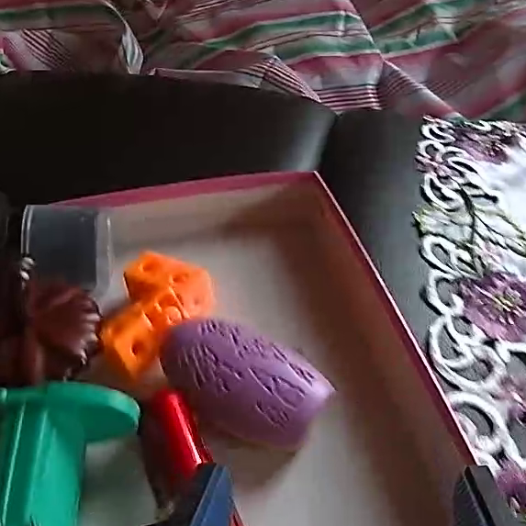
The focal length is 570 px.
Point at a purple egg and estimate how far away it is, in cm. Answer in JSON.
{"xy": [245, 384], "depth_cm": 21.3}
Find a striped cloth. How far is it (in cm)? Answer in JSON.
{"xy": [485, 23], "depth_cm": 61.4}
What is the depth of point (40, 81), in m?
0.445
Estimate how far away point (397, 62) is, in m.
0.609
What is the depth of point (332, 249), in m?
0.292
